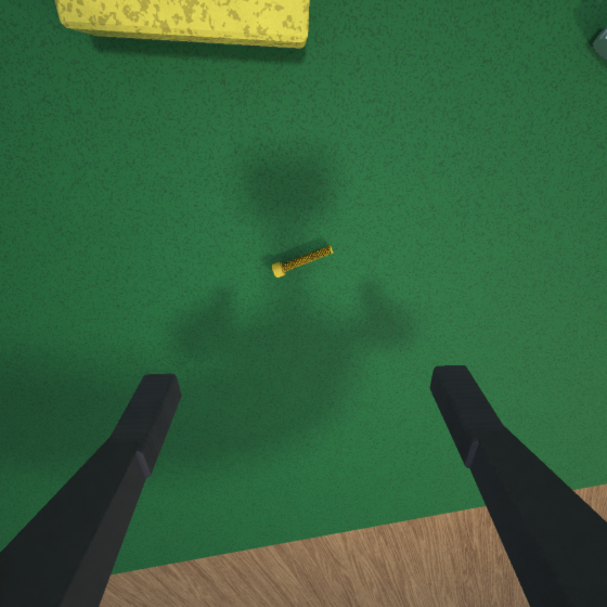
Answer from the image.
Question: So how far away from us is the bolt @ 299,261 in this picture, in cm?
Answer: 22.5 cm.

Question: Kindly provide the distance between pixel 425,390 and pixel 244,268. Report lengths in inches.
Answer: 7.1 in.

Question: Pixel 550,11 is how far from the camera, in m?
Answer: 0.169 m.

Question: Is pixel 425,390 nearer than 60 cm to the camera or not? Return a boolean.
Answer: True

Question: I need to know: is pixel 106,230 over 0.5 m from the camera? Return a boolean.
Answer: False

